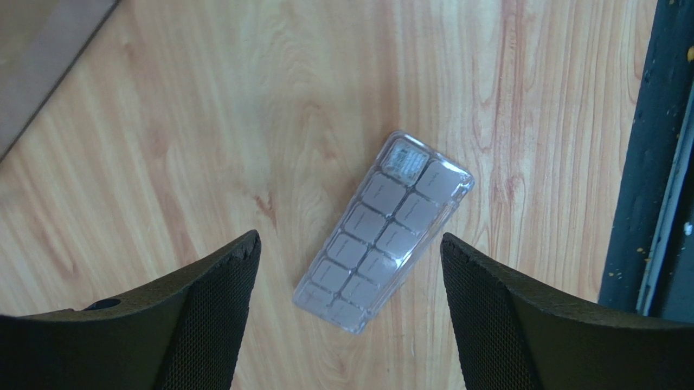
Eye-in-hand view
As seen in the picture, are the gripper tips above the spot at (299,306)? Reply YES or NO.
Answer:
YES
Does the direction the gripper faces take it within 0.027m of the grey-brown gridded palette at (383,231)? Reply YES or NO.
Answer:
NO
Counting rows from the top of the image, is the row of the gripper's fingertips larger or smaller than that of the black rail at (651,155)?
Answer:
Larger
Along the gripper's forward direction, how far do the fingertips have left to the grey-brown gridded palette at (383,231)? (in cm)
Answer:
3.5cm
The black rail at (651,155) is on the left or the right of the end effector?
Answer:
Right
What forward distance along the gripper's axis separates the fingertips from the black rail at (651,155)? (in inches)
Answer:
2.3in
